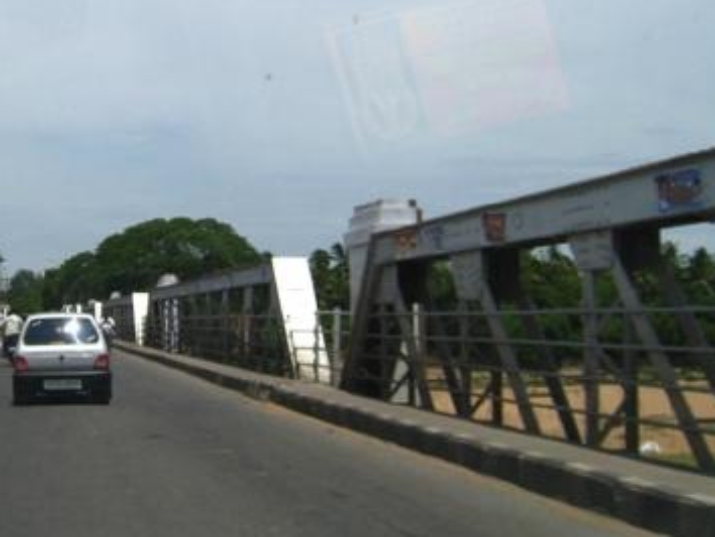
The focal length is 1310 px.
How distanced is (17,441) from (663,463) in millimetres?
7189

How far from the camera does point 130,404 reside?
67.3 ft

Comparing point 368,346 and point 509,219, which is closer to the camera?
point 509,219

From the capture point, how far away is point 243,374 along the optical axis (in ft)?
85.6

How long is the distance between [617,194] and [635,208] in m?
0.33

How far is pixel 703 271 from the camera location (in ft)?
138

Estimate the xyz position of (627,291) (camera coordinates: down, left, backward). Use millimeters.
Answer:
(178, -2181, -11172)

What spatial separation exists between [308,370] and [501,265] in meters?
10.3

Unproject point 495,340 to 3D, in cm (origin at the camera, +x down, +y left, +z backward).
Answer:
(72, -139, -1383)

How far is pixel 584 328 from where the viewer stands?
12.0 m

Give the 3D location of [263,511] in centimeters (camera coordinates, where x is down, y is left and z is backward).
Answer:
(167, 66, -917)

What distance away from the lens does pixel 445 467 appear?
39.5ft

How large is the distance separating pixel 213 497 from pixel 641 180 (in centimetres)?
428

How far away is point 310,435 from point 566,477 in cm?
580

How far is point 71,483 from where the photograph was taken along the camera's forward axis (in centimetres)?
1061

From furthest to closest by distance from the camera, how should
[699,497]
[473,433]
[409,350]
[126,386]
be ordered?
[126,386] → [409,350] → [473,433] → [699,497]

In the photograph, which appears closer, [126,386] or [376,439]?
[376,439]

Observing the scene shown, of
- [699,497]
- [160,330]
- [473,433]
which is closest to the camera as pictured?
[699,497]

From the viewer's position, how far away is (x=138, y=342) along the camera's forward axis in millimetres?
60427

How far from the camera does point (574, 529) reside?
865 cm

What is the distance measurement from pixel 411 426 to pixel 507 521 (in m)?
4.73

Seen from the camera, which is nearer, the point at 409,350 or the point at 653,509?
the point at 653,509

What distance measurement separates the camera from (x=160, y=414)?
60.0 feet
